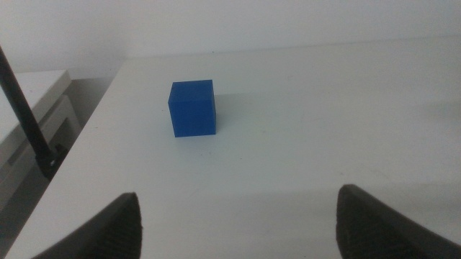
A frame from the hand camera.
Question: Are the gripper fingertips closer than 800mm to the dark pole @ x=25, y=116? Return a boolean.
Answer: true

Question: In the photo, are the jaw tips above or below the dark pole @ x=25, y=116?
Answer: below

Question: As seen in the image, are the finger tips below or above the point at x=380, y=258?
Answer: above

